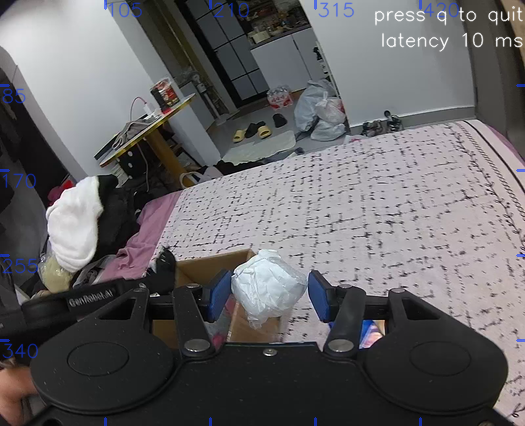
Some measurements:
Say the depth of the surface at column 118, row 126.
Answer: That's 151.8cm.
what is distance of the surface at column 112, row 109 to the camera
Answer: Its depth is about 145.2cm.
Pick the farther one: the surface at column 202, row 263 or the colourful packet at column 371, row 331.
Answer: I'd go with the surface at column 202, row 263.
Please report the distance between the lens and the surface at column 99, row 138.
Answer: Estimated at 140.7cm.
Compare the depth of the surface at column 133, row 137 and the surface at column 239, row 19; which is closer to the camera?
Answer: It's the surface at column 133, row 137.
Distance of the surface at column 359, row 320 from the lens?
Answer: That's 6.8cm.
